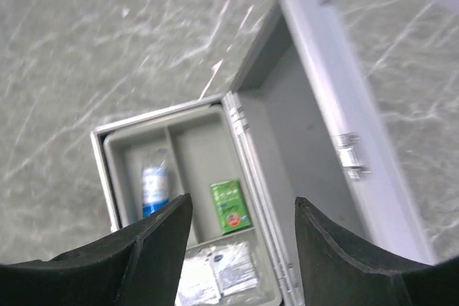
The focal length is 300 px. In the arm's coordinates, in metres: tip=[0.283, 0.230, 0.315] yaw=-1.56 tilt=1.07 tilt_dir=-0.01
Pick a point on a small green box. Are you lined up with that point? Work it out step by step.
Small green box: at (226, 190)
Spot straight below the gripper: (243, 215)
Gap right in the image ≈ -0.021 m
Gap up in the image ≈ 0.029 m
Image right, in the arm's axes = (cos(yaw), sin(yaw)) = (cos(-1.56), sin(-1.56)) = (0.011, -1.000)
Image up, in the arm's axes = (-sin(yaw), cos(yaw)) = (1.000, 0.011)
Move = gap right · image right + gap up · image up = -0.021 · (0.011, -1.000) + 0.029 · (1.000, 0.011) = (0.029, 0.021) m
New position = tip + move = (0.283, 0.230) + (0.029, 0.021) = (0.312, 0.251) m
Length of the move = √(0.029² + 0.021²) = 0.036 m
Lined up (within 0.02 m)? 0.036 ≥ 0.02, so no
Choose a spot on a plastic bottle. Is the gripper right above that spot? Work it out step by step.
Plastic bottle: at (154, 172)
Spot straight below the gripper: (243, 215)
Gap right in the image ≈ -0.100 m
Gap up in the image ≈ 0.047 m
Image right, in the arm's axes = (cos(yaw), sin(yaw)) = (cos(-1.56), sin(-1.56)) = (0.011, -1.000)
Image up, in the arm's axes = (-sin(yaw), cos(yaw)) = (1.000, 0.011)
Move = gap right · image right + gap up · image up = -0.100 · (0.011, -1.000) + 0.047 · (1.000, 0.011) = (0.046, 0.101) m
New position = tip + move = (0.283, 0.230) + (0.046, 0.101) = (0.329, 0.331) m
Length of the move = √(0.046² + 0.101²) = 0.111 m
Lined up (within 0.02 m)? 0.111 ≥ 0.02, so no
